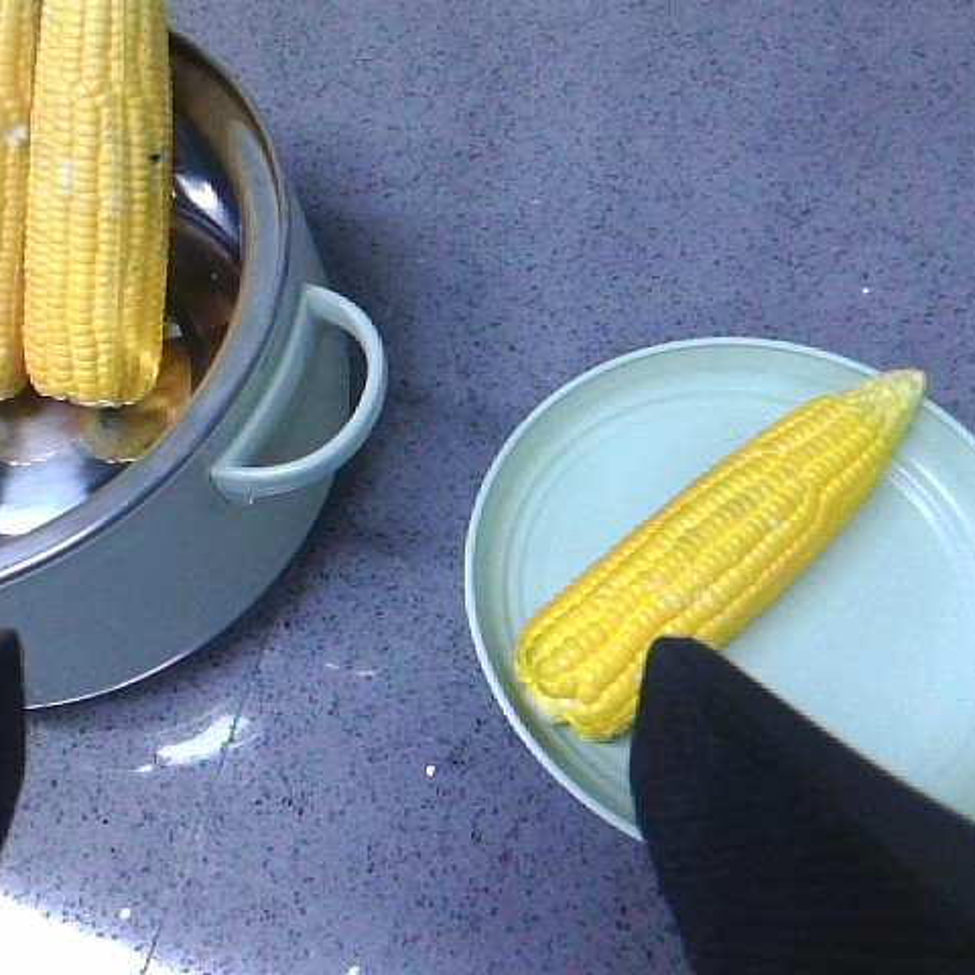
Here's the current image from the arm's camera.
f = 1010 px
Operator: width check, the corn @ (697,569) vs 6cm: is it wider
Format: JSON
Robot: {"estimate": false}
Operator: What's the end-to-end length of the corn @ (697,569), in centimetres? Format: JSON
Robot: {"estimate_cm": 18.4}
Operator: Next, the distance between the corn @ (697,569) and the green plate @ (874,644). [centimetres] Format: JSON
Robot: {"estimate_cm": 8.0}
